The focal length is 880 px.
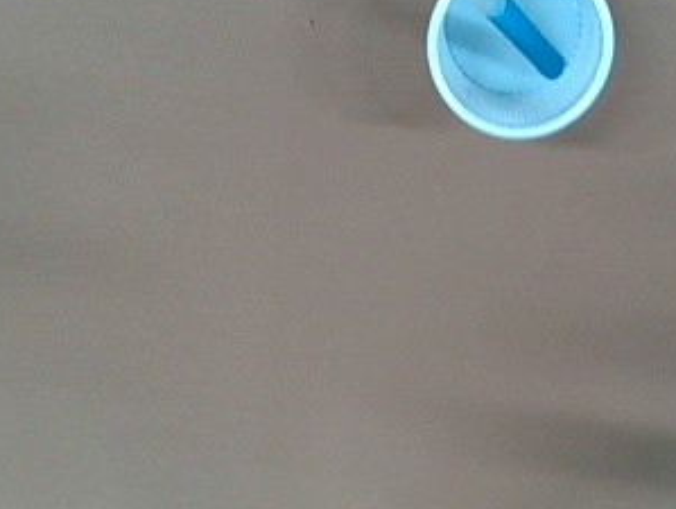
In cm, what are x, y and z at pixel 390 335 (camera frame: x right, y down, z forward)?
(3.6, 5.5, 58.9)

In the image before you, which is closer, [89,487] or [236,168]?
[236,168]

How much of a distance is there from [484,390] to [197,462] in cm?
21.7

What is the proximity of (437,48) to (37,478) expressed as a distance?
45.2 centimetres

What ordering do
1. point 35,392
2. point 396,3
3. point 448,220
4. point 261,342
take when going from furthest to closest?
point 35,392 → point 261,342 → point 448,220 → point 396,3

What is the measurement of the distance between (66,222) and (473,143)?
27.1 cm

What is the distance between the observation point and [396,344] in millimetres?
590

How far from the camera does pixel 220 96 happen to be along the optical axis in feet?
1.80

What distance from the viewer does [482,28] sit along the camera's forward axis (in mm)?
507

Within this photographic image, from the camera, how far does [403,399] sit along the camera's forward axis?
1.982ft

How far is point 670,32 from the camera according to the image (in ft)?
1.63

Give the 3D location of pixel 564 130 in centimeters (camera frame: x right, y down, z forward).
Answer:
(13.8, -7.6, 52.5)

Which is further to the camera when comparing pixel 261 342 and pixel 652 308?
pixel 261 342

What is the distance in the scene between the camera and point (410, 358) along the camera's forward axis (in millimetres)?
592

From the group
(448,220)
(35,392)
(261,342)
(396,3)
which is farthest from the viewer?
(35,392)

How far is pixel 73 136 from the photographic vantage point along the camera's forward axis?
1.873 ft

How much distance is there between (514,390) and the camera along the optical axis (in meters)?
0.59

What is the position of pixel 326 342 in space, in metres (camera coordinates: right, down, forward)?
(-0.007, 0.060, 0.597)

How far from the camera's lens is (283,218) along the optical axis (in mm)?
570

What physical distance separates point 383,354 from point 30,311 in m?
0.24

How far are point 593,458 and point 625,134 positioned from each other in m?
0.23

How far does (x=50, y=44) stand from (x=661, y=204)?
388mm

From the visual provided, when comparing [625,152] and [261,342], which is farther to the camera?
[261,342]
